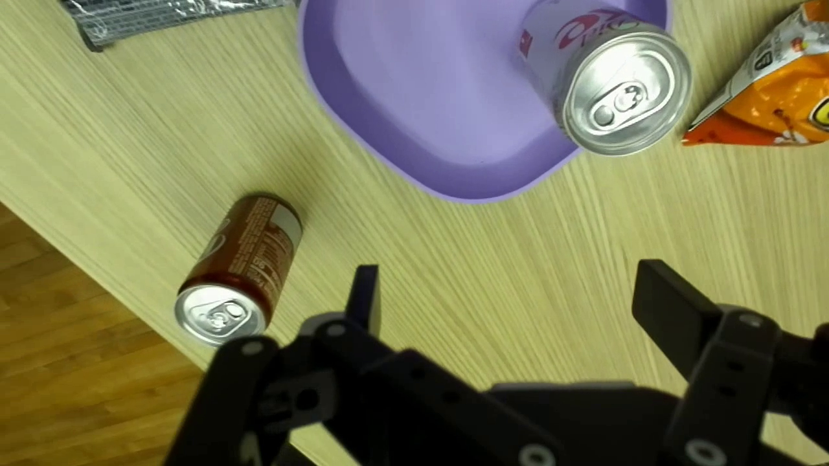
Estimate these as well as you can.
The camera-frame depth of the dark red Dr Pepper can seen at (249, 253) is 29.6 cm.
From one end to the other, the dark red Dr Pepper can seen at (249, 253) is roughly 11.2 cm.
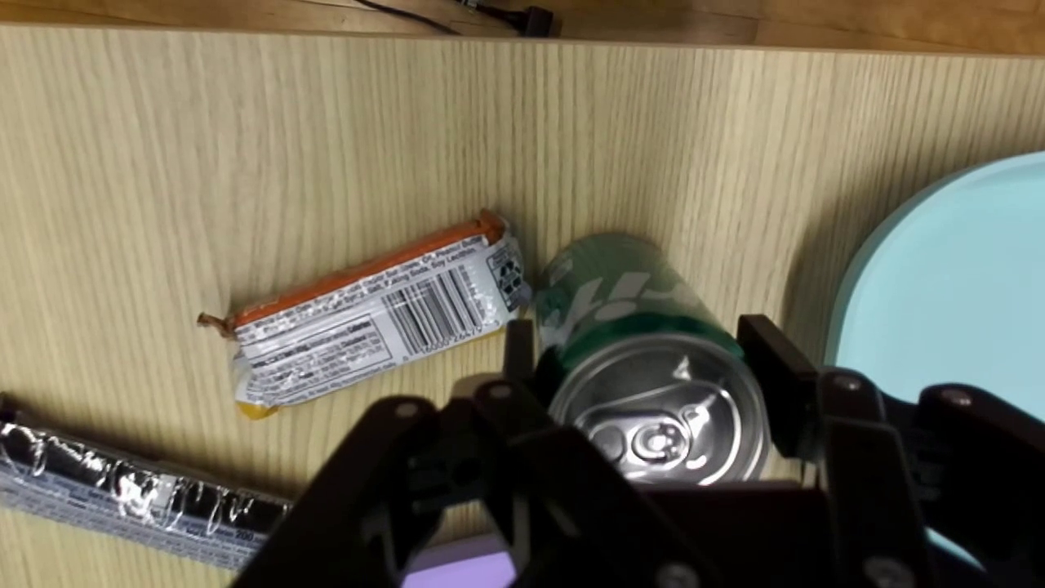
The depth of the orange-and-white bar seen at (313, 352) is 21.5 cm.
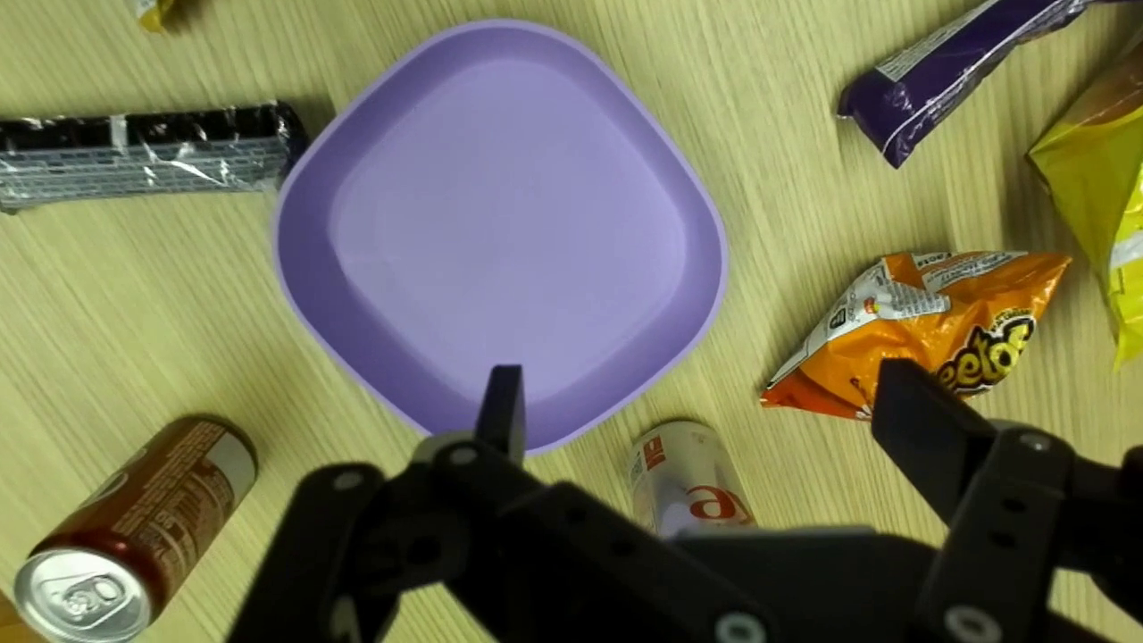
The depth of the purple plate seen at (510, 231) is 31.9 cm.
